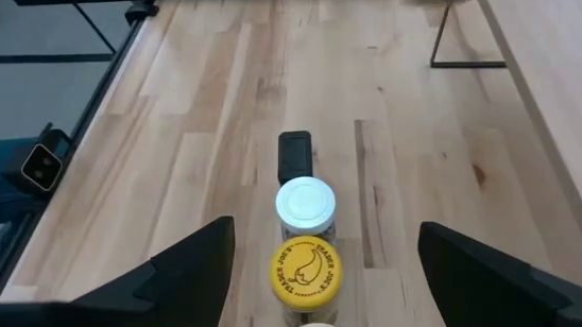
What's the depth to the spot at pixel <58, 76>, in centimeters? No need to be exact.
Close to 185 centimeters.
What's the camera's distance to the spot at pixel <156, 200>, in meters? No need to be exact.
0.40 meters or so.
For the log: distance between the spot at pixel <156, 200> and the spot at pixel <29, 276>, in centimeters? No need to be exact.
It's about 15 centimeters.
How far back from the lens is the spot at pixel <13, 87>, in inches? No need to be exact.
72 inches.
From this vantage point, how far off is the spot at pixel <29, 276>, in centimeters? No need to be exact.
Around 35 centimeters.
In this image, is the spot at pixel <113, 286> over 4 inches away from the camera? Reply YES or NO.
NO
